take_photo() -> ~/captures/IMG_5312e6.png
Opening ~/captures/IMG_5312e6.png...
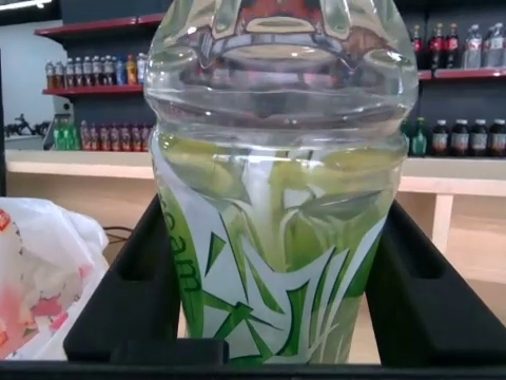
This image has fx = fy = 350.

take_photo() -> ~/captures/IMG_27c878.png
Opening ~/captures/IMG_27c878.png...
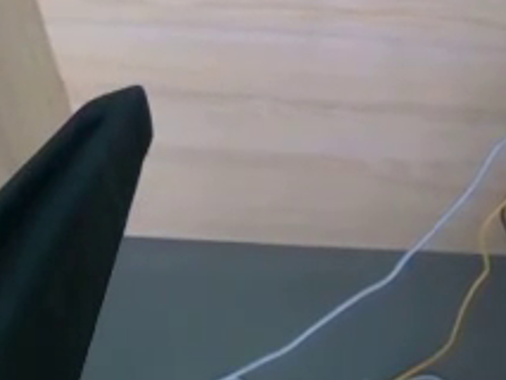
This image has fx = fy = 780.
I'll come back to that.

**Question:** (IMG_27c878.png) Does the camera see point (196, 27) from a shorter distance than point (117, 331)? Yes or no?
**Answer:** yes

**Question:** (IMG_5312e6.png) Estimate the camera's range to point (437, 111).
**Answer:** approx. 1.82 m

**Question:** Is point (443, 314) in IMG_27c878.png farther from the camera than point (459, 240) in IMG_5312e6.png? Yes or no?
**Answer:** yes

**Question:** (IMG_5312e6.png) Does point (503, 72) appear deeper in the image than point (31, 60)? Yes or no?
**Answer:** no

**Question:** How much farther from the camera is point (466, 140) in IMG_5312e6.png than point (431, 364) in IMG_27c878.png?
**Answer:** 0.48 m

